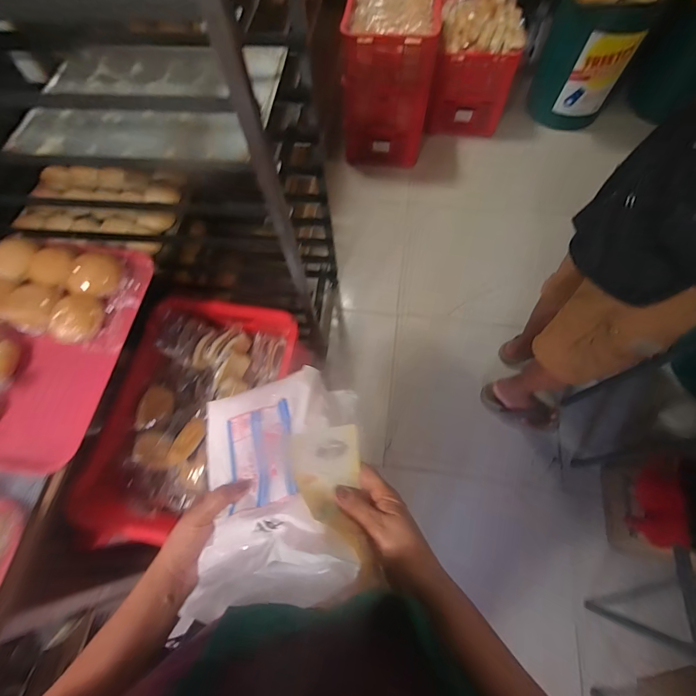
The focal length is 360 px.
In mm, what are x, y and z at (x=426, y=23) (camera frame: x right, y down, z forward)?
(283, -1164, 1281)

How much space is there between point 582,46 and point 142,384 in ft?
6.63

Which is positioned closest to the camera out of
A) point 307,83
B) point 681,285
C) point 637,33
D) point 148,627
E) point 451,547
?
point 148,627

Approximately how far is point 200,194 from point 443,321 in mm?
945

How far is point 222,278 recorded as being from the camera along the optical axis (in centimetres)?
126.8

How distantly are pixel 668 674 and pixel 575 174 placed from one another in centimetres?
166.2

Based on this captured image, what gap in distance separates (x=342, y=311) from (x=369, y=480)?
3.932ft

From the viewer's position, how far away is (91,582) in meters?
0.78

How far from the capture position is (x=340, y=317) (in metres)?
1.51

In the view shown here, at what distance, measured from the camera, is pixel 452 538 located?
117.8 centimetres

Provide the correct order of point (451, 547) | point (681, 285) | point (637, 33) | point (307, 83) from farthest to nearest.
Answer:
point (637, 33)
point (451, 547)
point (307, 83)
point (681, 285)

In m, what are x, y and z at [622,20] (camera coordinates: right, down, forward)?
(1.006, -1.201, 1.304)

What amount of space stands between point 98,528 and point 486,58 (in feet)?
6.64

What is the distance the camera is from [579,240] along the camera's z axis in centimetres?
67.3

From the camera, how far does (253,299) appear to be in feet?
4.69

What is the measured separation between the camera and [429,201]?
1647mm

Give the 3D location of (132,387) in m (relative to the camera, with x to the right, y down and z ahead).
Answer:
(-0.489, 0.090, 0.812)

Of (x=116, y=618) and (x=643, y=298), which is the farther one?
(x=643, y=298)

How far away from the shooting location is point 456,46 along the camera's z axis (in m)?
1.45

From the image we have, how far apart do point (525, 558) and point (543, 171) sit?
1.54m

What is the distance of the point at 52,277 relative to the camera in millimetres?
636

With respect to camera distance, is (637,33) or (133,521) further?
(637,33)

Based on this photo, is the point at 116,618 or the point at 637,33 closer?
the point at 116,618
